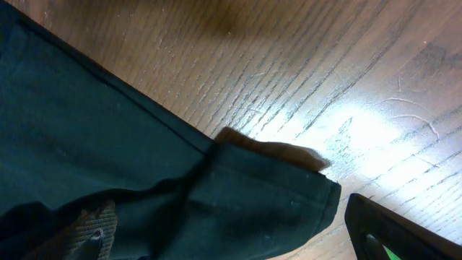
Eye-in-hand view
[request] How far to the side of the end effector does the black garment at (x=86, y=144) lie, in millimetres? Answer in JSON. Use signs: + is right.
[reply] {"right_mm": -103}
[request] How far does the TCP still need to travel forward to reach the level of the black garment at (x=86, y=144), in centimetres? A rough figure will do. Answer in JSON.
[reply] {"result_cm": 7}
